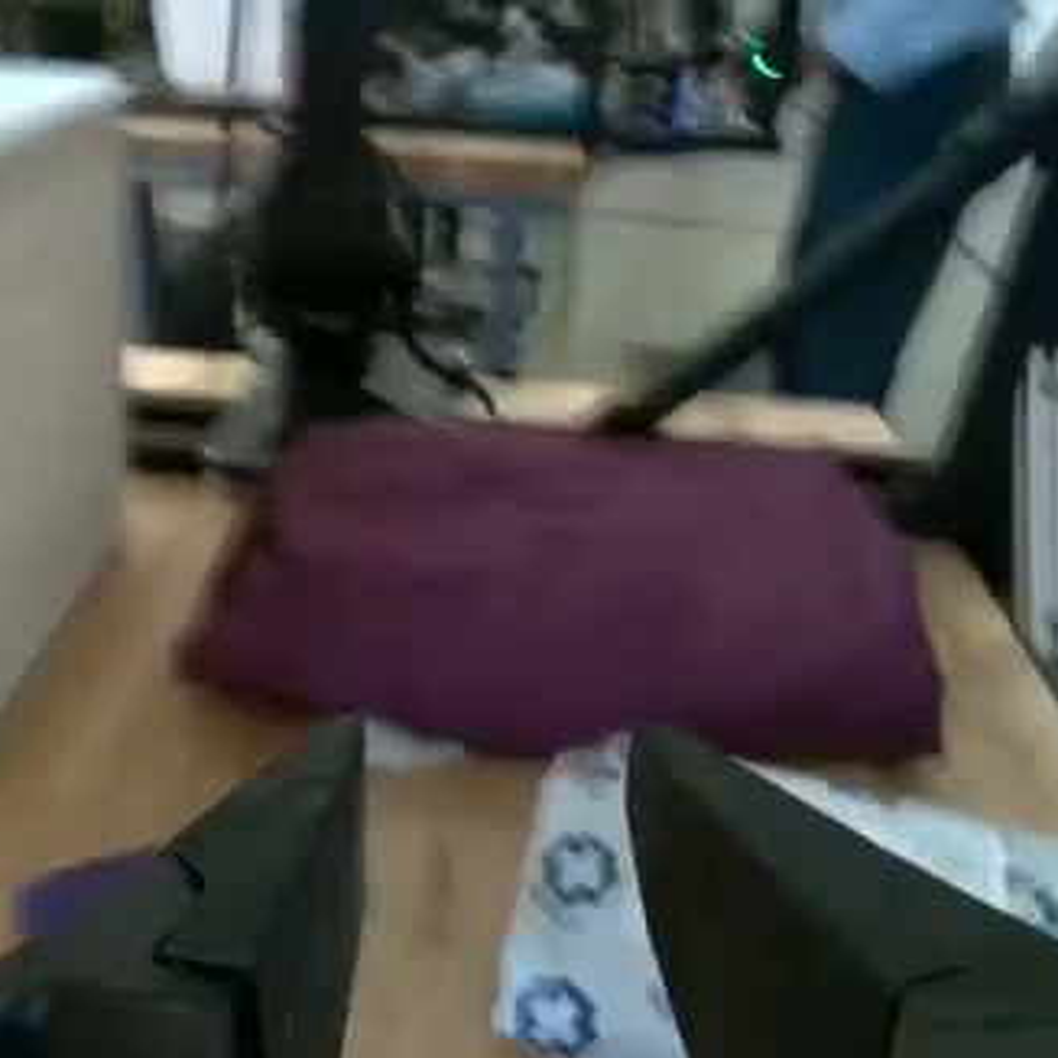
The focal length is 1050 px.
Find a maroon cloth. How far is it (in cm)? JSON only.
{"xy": [524, 589], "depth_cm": 42.7}
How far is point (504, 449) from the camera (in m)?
0.531
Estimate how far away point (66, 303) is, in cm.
42.6
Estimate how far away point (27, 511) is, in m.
0.418
